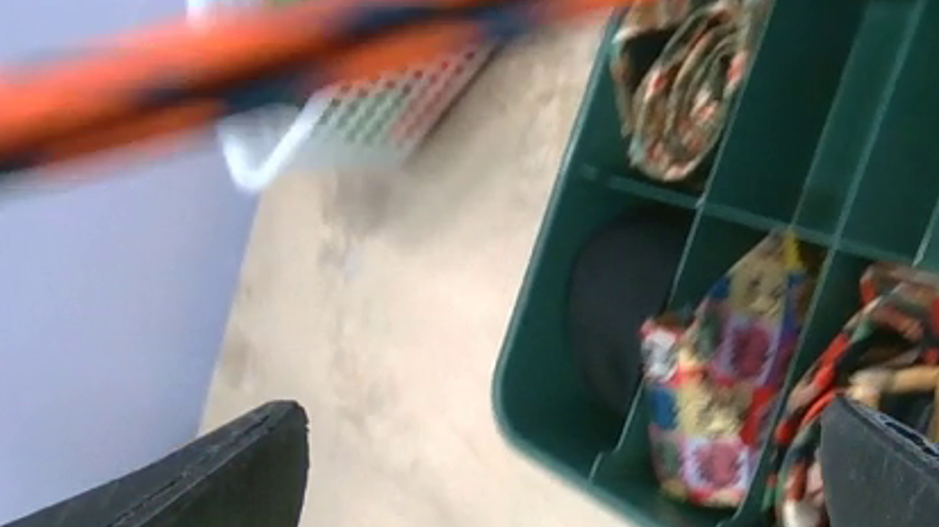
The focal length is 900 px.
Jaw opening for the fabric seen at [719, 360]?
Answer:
About 53 mm, judging by the image.
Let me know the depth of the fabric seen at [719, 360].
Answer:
Close to 291 mm.
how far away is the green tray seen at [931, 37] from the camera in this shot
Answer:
304 mm.
